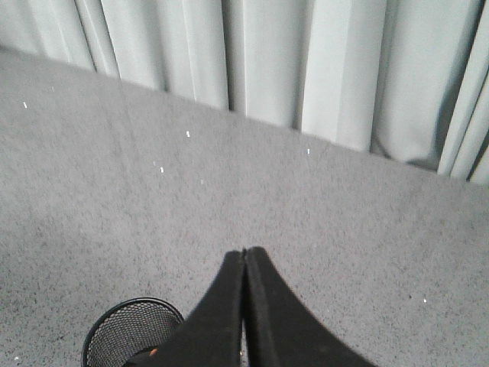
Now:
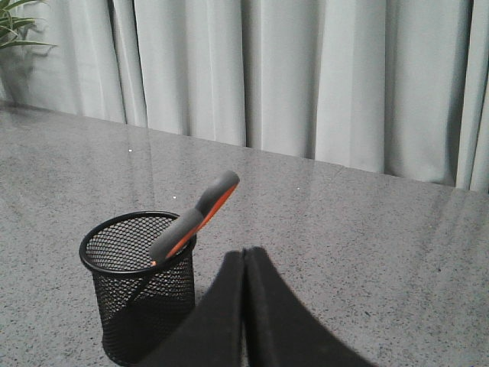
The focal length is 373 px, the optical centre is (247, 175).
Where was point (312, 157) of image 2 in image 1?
[298, 128]
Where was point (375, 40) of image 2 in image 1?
[376, 16]
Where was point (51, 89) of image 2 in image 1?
[2, 20]
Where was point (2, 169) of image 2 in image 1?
out of view
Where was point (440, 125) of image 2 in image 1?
[433, 109]
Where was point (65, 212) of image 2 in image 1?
[47, 224]
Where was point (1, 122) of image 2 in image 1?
out of view
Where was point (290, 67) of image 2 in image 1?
[278, 33]
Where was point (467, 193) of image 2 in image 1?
[448, 182]
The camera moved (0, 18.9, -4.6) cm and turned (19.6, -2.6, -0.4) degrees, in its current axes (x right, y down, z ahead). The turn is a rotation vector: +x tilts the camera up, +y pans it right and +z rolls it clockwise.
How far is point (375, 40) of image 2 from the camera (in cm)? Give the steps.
Same point in image 1: (376, 16)
Lens distortion: small
Without the rotation = (376, 16) rotated by (-19.6, 2.6, 0.4) degrees = (385, 152)
Parallax in y = 152 − 40 = 112 px
Pixels from centre = 152 − 175 = -23 px
Depth = (focal length × move down − pixels from centre × move ahead) / parallax = (373 × 18.9 − (-23) × (-4.6)) / 112 = (7049.7 − 105.8) / 112 = 6943.9 / 112 = 62.0 cm
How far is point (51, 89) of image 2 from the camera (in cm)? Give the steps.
Same point in image 1: (2, 20)
Lens distortion: small
Without the rotation = (2, 20) rotated by (-19.6, 2.6, 0.4) degrees = (43, 156)
Parallax in y = 156 − 89 = 67 px
Pixels from centre = 156 − 175 = -19 px
Depth = (focal length × move down − pixels from centre × move ahead) / parallax = (373 × 18.9 − (-19) × (-4.6)) / 67 = (7049.7 − 87.4) / 67 = 6962.3 / 67 = 103.9 cm
